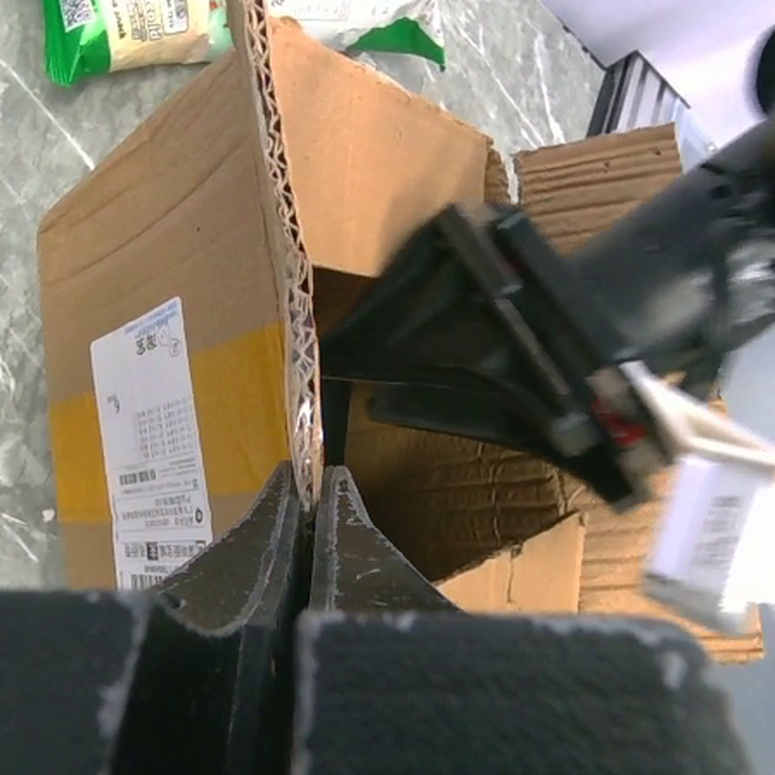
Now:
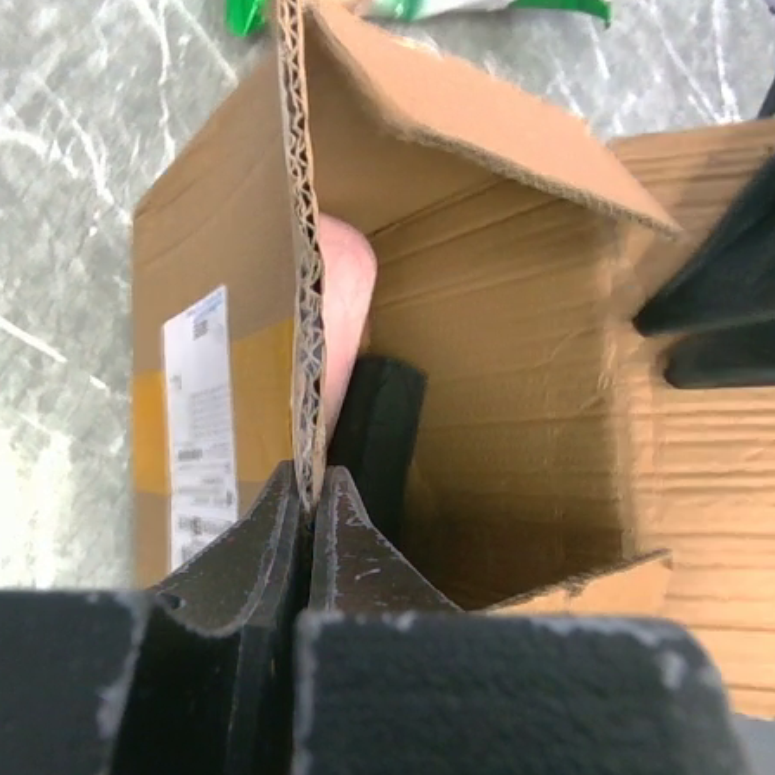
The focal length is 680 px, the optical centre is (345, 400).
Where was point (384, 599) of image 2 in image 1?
on the gripper
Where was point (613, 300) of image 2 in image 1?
hidden
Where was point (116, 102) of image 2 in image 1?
out of view
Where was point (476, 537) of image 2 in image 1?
hidden
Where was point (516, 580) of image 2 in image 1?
hidden
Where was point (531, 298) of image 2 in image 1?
hidden
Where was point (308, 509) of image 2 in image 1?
on the gripper
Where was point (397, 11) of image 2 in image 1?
[233, 55]
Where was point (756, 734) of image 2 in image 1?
hidden
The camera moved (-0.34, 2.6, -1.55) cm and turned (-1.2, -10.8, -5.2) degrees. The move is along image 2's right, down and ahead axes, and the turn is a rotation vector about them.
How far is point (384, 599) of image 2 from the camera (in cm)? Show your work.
Same point in image 1: it moves with the camera, so can't triangulate
Depth: about 7.7 cm
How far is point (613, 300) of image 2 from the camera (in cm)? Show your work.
Same point in image 1: hidden, so can't triangulate
Depth: about 29.5 cm
